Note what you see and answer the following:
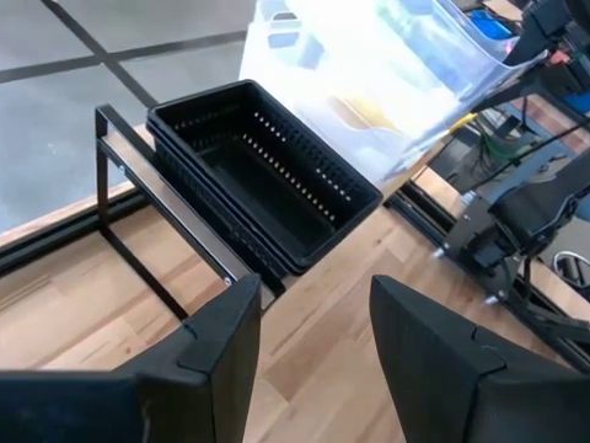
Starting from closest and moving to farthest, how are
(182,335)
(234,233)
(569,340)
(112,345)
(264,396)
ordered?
(182,335) < (234,233) < (112,345) < (264,396) < (569,340)

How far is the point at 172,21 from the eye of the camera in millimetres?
2511

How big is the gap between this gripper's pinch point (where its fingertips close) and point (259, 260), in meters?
0.166

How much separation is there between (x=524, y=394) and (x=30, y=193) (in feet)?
5.526

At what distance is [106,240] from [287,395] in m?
0.257

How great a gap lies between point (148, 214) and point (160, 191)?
0.582 ft

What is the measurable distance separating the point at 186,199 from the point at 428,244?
1.564ft

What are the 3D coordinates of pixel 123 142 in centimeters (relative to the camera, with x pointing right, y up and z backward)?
(-14.2, 6.5, -32.5)

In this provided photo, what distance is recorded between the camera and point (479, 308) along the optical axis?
61.3 cm

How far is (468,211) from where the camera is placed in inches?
28.42

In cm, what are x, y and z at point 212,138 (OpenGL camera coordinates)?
(-7.3, 7.3, -34.7)

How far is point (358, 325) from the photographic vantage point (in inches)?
19.77

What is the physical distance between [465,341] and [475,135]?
2.790m

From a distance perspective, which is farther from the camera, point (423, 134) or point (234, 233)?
point (423, 134)

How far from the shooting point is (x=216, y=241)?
0.303 m

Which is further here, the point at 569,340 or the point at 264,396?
the point at 569,340

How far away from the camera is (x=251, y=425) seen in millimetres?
379

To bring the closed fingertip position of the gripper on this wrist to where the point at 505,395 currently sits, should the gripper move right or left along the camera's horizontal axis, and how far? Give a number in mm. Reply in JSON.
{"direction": "right", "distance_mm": 20}

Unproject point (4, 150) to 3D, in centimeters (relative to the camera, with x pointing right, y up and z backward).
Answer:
(-110.5, 26.9, -147.6)

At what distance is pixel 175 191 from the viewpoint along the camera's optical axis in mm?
304

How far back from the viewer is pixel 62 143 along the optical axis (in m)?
1.602

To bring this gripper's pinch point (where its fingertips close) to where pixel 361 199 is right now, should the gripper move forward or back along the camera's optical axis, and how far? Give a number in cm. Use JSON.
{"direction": "forward", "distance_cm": 21.5}

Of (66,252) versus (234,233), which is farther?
(66,252)

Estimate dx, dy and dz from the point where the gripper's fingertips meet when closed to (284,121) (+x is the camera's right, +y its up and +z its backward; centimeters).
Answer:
(-1.7, 10.6, -23.3)

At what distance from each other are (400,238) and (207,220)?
0.425 m

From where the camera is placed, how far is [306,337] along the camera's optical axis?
46.2cm

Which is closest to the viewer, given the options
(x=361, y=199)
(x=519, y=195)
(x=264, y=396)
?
(x=361, y=199)
